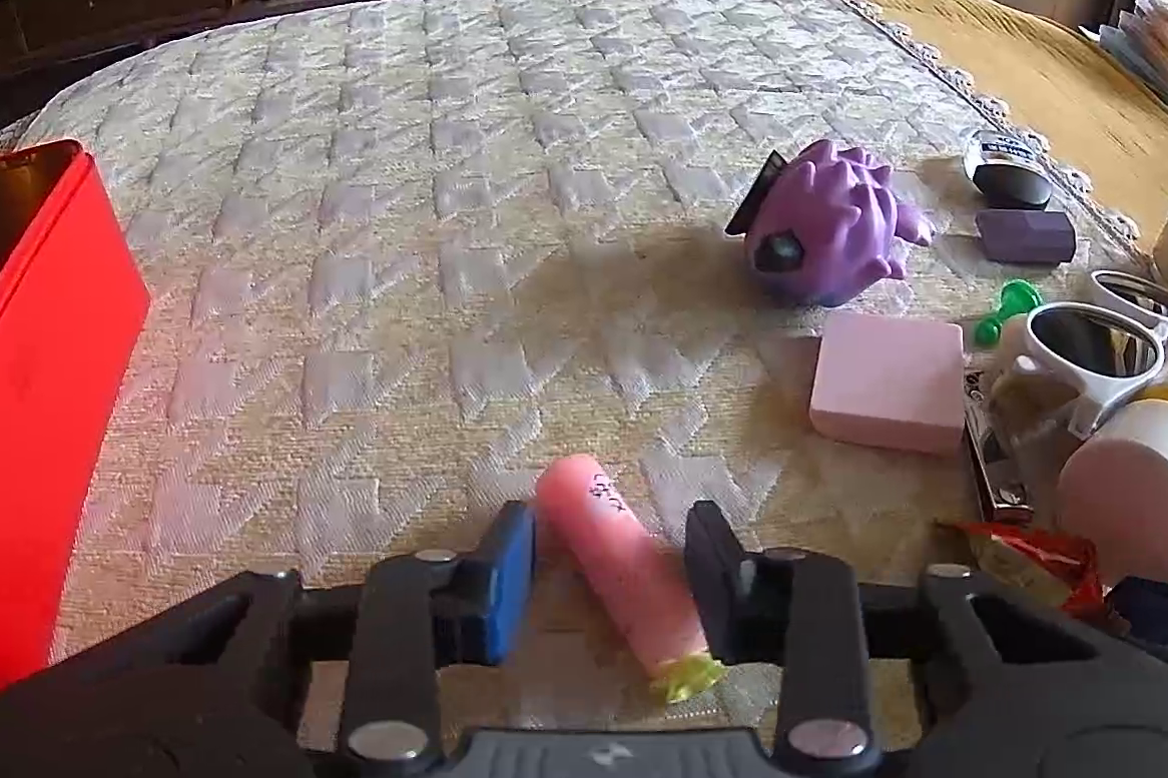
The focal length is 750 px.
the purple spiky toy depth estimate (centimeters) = 20.2
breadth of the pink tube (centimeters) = 1.9
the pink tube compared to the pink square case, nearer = pink tube
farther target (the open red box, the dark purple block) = dark purple block
